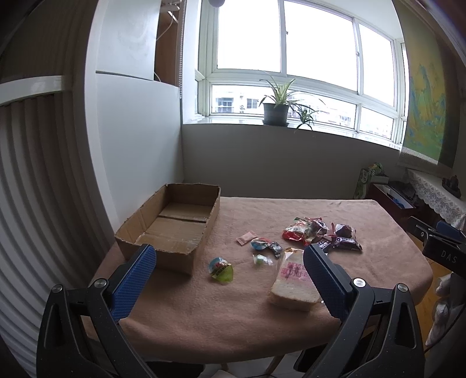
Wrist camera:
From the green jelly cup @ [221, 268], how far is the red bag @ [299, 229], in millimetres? Roughly 215 millimetres.
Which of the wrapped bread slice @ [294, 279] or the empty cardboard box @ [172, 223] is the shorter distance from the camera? The wrapped bread slice.
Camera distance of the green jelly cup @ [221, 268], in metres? Roughly 0.297 metres.
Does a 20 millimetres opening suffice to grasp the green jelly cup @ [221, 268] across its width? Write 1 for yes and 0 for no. 0
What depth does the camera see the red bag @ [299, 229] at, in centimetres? Roughly 40.2 centimetres.
